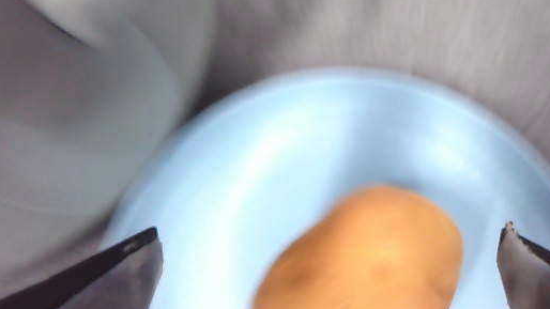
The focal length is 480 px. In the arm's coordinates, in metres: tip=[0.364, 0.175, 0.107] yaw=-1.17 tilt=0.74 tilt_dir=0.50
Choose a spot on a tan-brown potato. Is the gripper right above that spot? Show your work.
Tan-brown potato: at (357, 294)
Going straight down, the gripper lands at: (338, 257)
Error right in the image: about 0.007 m
Error up in the image: about -0.012 m
Image right, in the arm's axes = (cos(yaw), sin(yaw)) = (cos(-1.17), sin(-1.17)) = (0.390, -0.921)
Image up, in the arm's axes = (-sin(yaw), cos(yaw)) = (0.921, 0.390)
Move = error right * image right + error up * image up = 0.007 * (0.390, -0.921) + (-0.012) * (0.921, 0.390) = (-0.008, -0.011) m
New position = tip + move = (0.364, 0.175) + (-0.008, -0.011) = (0.356, 0.164) m
Distance to move = sqrt((-0.008)^2 + (-0.011)^2) = 0.014 m
Lined up (within 0.02 m)? 0.014 < 0.02, so yes
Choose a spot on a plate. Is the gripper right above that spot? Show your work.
Plate: at (260, 166)
Going straight down, the gripper lands at: (338, 257)
Error right in the image: about -0.040 m
Error up in the image: about 0.049 m
Image right, in the arm's axes = (cos(yaw), sin(yaw)) = (cos(-1.17), sin(-1.17)) = (0.390, -0.921)
Image up, in the arm's axes = (-sin(yaw), cos(yaw)) = (0.921, 0.390)
Move = error right * image right + error up * image up = -0.040 * (0.390, -0.921) + 0.049 * (0.921, 0.390) = (0.030, 0.056) m
New position = tip + move = (0.364, 0.175) + (0.030, 0.056) = (0.394, 0.231) m
Distance to move = sqrt(0.030^2 + 0.056^2) = 0.064 m
Lined up (within 0.02 m)? 0.064 >= 0.02, so no
